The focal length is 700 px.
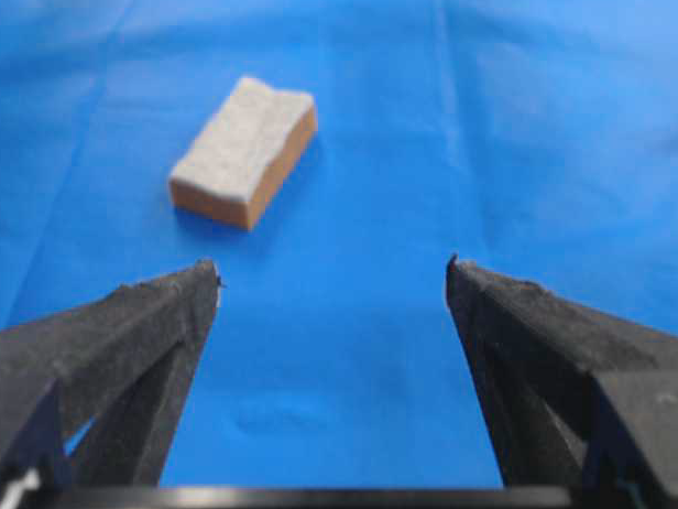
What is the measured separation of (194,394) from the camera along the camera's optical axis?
36.3 centimetres

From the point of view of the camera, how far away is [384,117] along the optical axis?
50.8 cm

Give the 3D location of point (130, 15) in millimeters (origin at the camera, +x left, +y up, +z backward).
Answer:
(174, 199, -578)

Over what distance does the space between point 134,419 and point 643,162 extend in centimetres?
43.7

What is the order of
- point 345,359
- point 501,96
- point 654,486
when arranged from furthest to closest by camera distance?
1. point 501,96
2. point 345,359
3. point 654,486

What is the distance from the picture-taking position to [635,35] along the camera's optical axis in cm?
58.2

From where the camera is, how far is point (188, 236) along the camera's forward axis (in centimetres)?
43.1

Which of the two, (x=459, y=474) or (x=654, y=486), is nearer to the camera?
(x=654, y=486)

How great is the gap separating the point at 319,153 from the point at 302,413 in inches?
7.68

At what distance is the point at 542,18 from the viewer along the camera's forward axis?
0.595m

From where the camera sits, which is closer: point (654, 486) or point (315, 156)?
point (654, 486)

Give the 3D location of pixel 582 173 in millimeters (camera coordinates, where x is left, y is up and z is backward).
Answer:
(-164, 54, -473)

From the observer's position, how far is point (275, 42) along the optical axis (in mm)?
563

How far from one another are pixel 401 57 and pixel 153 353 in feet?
1.541

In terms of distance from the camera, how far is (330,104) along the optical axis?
1.693 feet

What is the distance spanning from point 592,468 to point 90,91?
1.637ft

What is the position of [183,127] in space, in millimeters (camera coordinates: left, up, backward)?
(111, 91, -496)

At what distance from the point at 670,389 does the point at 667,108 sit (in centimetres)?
49.0

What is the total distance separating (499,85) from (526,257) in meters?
0.170

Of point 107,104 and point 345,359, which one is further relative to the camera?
point 107,104

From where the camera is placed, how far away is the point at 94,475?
123mm

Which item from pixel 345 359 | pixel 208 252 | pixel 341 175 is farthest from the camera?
pixel 341 175

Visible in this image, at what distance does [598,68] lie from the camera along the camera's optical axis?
21.66 inches
